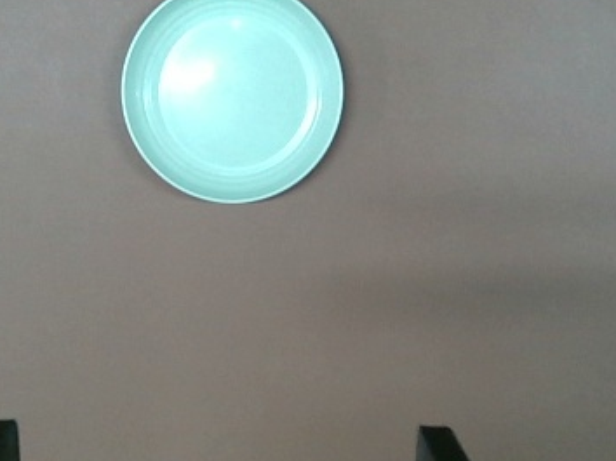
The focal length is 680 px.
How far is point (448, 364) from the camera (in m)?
0.665
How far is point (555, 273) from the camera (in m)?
0.652
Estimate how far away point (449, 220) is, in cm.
64.5
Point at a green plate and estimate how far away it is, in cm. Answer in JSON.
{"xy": [234, 91], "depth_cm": 62.4}
